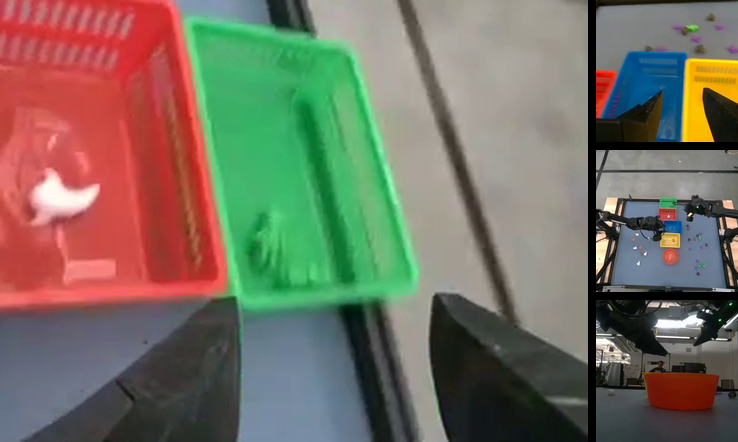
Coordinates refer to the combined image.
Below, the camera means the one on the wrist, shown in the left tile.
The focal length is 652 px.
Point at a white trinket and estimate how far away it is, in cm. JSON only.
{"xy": [62, 196], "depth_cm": 30.3}
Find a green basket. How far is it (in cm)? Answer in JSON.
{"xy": [301, 164], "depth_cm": 40.4}
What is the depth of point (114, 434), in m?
0.063
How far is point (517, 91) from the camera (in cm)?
220.1
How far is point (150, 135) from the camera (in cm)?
33.2
